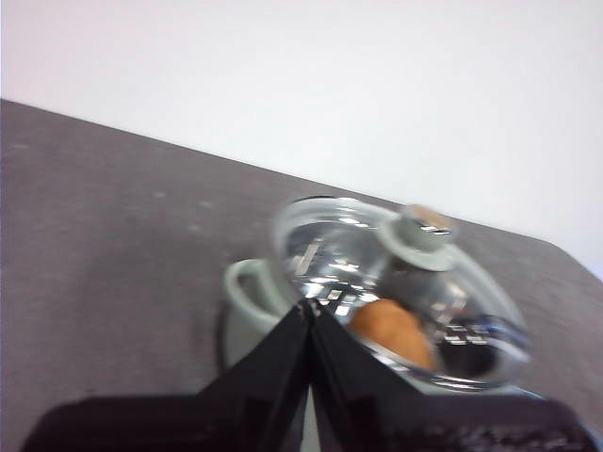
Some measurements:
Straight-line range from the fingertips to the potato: 249 millimeters.
